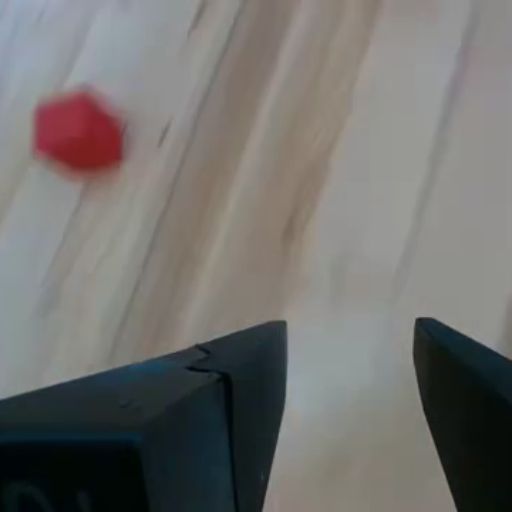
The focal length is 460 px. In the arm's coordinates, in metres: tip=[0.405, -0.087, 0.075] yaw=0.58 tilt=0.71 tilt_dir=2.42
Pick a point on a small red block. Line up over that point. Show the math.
Small red block: pixel (78, 128)
Where the gripper would land: (378, 373)
Error right in the image ≈ -0.134 m
Error up in the image ≈ 0.115 m
Image right, in the arm's axes = (cos(yaw), sin(yaw)) = (cos(0.58), sin(0.58)) = (0.836, 0.548)
Image up, in the arm's axes = (-sin(yaw), cos(yaw)) = (-0.548, 0.836)
Move = error right × image right + error up × image up = -0.134 × (0.836, 0.548) + 0.115 × (-0.548, 0.836) = (-0.175, 0.023) m
New position = tip + move = (0.405, -0.087) + (-0.175, 0.023) = (0.230, -0.064) m
Length of the move = √((-0.175)² + 0.023²) = 0.177 m
Lined up before moving (within 0.02 m)? 0.177 ≥ 0.02, so no
